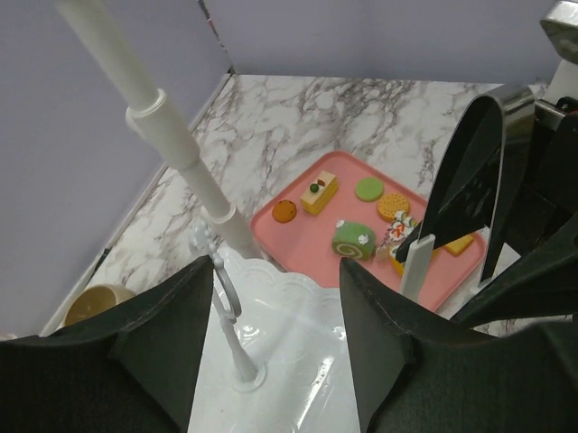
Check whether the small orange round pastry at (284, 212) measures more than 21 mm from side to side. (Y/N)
Y
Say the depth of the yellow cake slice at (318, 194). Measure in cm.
55.4 cm
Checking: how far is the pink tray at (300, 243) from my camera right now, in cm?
55.5 cm
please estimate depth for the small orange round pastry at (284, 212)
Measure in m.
0.588 m
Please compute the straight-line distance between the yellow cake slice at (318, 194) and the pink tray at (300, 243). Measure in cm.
8.1 cm
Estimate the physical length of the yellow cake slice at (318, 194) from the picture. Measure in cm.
7.2 cm
